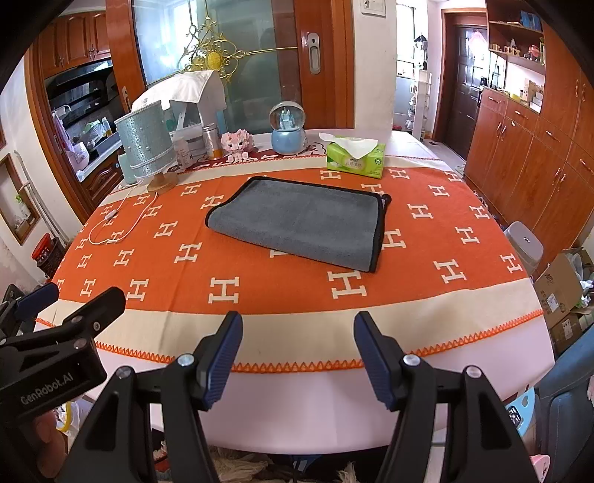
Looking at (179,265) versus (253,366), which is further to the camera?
(179,265)

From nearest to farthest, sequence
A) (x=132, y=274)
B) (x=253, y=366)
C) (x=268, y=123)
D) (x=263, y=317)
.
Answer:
(x=253, y=366), (x=263, y=317), (x=132, y=274), (x=268, y=123)

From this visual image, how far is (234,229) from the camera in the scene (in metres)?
0.364

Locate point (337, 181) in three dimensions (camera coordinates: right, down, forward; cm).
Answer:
(8.8, -16.4, 47.9)

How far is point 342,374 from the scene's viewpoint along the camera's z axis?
22.7 centimetres

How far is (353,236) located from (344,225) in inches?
1.22

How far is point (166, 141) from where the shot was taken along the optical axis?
17.84 inches

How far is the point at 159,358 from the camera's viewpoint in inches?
9.55

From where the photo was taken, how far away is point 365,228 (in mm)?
354

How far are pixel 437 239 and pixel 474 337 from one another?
0.612ft

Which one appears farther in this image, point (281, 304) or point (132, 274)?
point (132, 274)

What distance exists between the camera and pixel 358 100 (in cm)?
66.3

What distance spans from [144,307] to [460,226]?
58.7cm

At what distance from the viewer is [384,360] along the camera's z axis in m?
0.080

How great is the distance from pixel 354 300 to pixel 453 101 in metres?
3.458

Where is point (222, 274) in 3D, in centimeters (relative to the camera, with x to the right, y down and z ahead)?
(-11.3, 2.9, 33.1)

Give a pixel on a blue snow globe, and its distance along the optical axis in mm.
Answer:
(288,128), 545 mm

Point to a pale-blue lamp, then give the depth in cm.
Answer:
[147,149], 41.5 cm

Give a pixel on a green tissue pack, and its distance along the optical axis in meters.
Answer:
[353, 162], 0.467 meters

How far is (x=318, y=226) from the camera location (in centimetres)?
36.8
